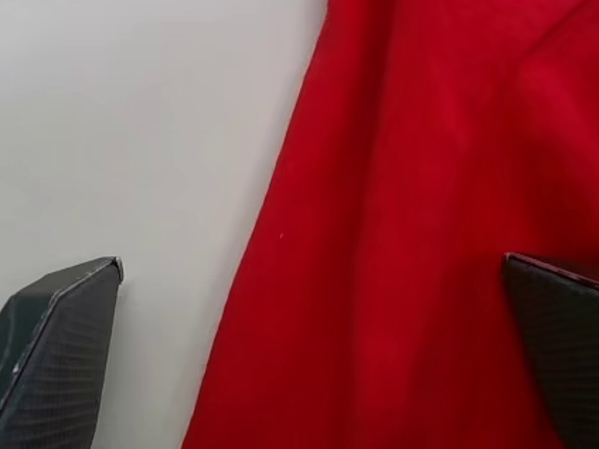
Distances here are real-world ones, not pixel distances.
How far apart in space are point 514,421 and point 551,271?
0.080 feet

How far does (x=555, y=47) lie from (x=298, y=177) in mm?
60

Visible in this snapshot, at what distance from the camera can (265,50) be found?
5.08 inches

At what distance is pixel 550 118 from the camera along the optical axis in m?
0.106

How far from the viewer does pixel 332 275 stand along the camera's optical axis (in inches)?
3.74

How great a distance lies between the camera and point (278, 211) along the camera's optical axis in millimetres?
99

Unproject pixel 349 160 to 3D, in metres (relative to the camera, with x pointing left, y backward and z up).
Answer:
(-0.009, -0.104, 0.012)

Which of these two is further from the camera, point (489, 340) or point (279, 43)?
point (279, 43)

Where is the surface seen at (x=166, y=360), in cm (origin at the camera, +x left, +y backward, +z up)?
(2.4, -9.9, -2.5)

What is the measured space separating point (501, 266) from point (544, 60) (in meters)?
0.046

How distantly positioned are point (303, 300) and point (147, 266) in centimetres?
3.2

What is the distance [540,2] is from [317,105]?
53mm

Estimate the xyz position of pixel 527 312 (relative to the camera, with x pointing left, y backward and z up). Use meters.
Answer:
(-0.036, -0.090, -0.014)

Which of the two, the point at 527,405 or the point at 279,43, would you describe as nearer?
the point at 527,405

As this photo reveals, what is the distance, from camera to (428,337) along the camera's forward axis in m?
0.091

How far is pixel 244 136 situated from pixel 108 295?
0.162 feet

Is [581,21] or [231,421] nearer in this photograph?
[231,421]

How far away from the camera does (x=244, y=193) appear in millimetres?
114

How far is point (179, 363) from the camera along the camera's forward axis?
0.099 metres

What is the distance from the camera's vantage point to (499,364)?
0.092 metres

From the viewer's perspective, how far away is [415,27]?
0.372 ft
